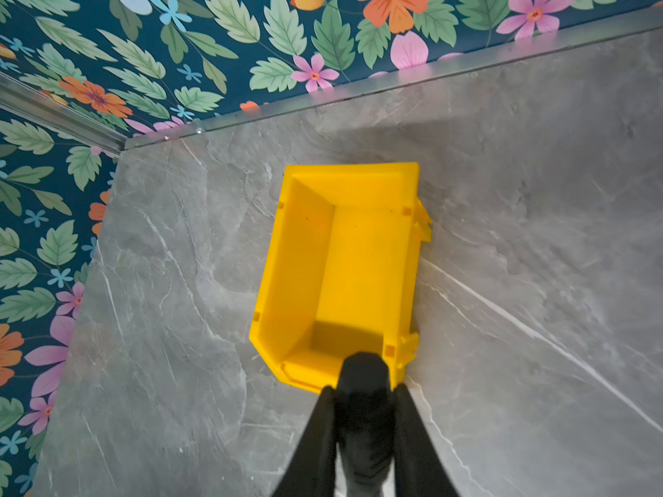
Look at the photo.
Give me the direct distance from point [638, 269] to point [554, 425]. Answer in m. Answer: Around 0.122 meters
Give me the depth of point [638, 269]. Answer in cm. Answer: Around 17.9 centimeters
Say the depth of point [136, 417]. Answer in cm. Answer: Around 40.7 centimeters
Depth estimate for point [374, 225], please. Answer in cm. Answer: Around 27.9 centimeters
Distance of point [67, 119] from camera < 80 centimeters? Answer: Yes
